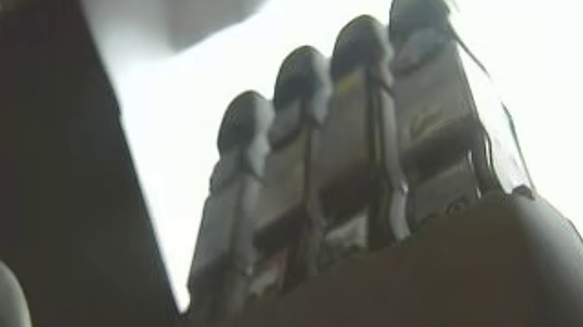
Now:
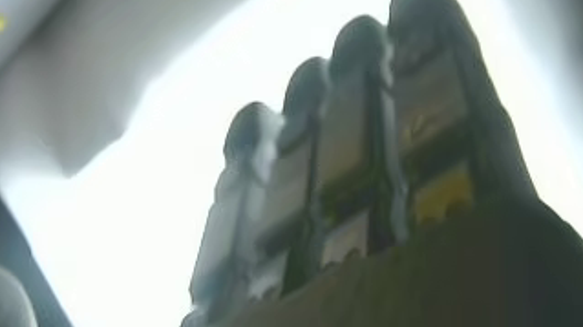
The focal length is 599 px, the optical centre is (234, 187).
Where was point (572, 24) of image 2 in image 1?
out of view
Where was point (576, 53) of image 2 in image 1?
out of view
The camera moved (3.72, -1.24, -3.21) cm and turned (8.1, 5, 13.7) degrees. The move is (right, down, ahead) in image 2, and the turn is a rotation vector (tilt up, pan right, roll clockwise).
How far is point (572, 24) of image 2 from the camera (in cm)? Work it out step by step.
Same point in image 1: out of view, so can't triangulate
Depth ~ 25.7 cm
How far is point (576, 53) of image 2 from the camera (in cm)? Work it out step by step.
Same point in image 1: out of view, so can't triangulate
Depth ~ 25.8 cm
